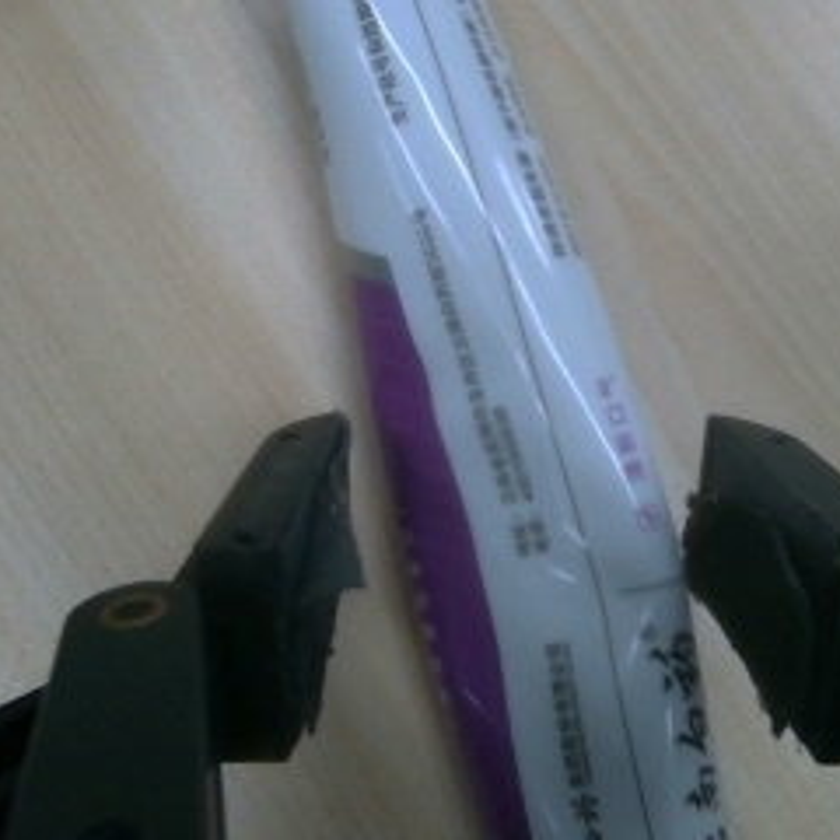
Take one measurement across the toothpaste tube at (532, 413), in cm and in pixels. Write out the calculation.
True span ≈ 3.4 cm
Edge pixels: (387, 447), (632, 391)
Apparent span = √((632 - 387)² + (447 - 391)²) = 251 px
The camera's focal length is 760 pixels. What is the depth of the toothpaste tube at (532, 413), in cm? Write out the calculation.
Depth = focal length · true span / apparent span = 760 · 3.4 / 251 = 10.3 cm
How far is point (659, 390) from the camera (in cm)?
13.0
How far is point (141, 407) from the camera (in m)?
0.119
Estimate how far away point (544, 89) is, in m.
0.133
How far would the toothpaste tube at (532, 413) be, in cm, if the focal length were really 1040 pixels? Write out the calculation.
Depth = focal length · true span / apparent span = 1040 · 3.4 / 251 = 14.1 cm
